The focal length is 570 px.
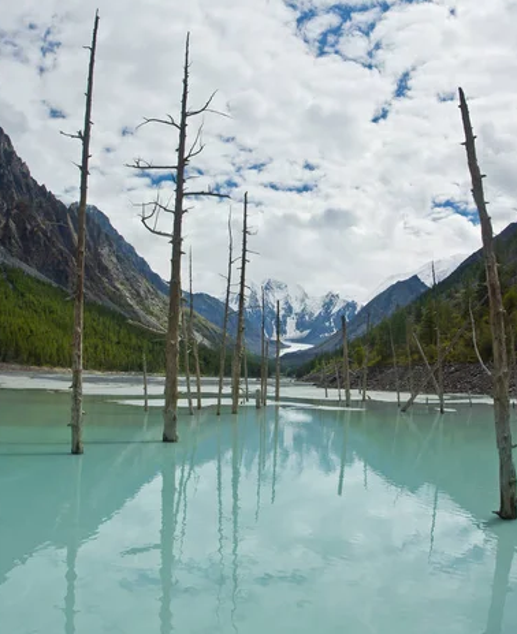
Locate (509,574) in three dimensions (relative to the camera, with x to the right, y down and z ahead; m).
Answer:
(3.08, 3.16, 6.97)

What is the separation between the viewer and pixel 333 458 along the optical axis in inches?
687

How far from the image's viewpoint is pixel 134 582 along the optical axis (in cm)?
621

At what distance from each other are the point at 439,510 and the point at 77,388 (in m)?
10.1

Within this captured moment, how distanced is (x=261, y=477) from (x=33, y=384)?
5880cm

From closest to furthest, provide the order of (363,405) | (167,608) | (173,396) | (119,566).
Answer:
(167,608)
(119,566)
(173,396)
(363,405)

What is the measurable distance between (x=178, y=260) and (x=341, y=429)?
13283mm

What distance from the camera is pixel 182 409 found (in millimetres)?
37643

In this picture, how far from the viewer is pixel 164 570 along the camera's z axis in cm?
660

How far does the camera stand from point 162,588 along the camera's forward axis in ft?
19.9

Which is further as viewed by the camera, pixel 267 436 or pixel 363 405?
pixel 363 405

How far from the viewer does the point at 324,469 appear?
1521cm

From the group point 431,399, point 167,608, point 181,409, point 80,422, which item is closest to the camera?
point 167,608

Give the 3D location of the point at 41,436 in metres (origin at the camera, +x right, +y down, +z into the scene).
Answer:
(-7.47, 4.12, 19.82)

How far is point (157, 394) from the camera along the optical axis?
5792cm

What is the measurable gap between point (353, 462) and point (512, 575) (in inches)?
386

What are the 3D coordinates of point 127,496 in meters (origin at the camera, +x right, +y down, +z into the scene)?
(-2.42, 3.34, 10.67)

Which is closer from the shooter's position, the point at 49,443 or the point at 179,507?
the point at 179,507

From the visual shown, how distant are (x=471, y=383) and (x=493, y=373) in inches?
2689

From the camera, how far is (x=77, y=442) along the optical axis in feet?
51.3

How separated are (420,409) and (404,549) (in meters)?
40.7

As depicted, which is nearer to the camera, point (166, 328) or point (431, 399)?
point (166, 328)

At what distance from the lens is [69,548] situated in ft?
24.0
